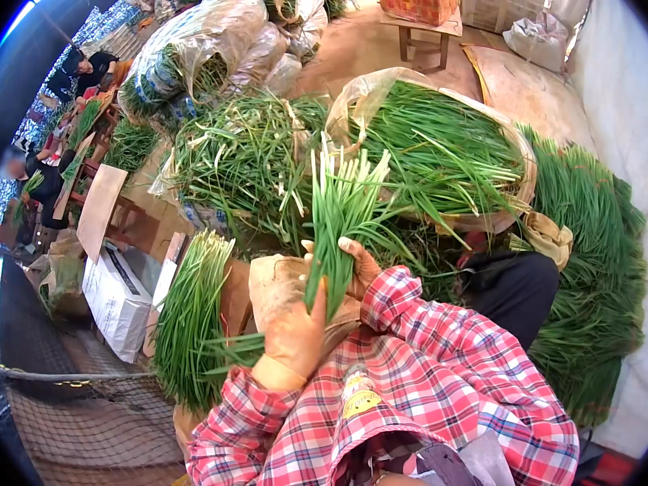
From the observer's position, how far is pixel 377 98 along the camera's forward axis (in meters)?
0.58

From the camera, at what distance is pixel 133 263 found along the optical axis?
3.805 ft

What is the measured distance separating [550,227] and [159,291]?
1220mm

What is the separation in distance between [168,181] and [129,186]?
45.09 inches

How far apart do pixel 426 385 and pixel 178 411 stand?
75.3cm

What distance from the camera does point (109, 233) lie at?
42.16 inches

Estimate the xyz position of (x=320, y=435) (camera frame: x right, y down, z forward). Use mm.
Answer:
(-4, 205, 206)

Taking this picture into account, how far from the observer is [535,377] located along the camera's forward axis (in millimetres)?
168

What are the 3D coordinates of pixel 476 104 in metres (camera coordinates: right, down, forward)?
(0.441, -0.400, 0.536)

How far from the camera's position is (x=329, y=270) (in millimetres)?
349

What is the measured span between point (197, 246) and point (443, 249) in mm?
700

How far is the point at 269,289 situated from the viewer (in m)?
0.45

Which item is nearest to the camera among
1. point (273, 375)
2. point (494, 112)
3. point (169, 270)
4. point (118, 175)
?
point (273, 375)

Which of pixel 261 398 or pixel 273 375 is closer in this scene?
pixel 261 398

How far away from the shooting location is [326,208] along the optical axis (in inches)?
15.06

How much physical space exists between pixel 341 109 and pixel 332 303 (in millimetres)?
544

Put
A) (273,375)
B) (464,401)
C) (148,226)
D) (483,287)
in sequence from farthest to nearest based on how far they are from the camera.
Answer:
1. (148,226)
2. (483,287)
3. (273,375)
4. (464,401)

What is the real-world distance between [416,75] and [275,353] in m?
0.75

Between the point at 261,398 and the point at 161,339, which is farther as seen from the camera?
the point at 161,339

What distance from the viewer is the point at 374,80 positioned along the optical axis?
54.2 cm

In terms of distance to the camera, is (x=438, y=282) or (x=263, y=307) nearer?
(x=263, y=307)

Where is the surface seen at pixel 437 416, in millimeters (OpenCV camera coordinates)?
(104, 161, 171)

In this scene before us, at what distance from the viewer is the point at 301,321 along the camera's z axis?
32.4cm
